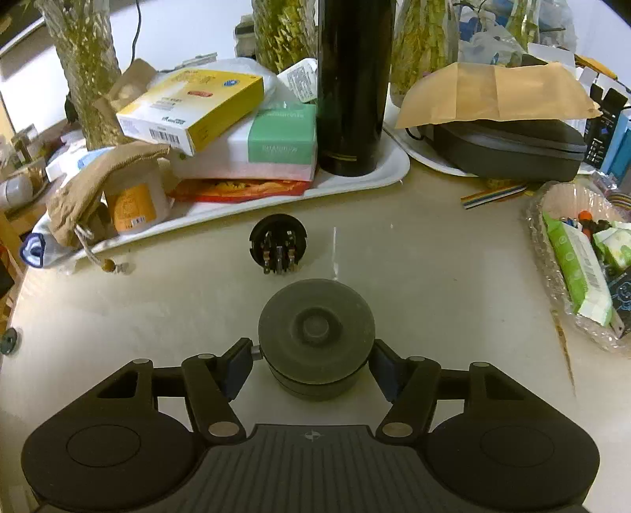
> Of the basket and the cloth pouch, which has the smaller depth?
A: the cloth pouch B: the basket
A
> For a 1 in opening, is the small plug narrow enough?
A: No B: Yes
A
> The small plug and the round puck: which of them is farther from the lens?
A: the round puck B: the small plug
B
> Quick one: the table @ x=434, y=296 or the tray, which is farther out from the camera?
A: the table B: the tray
B
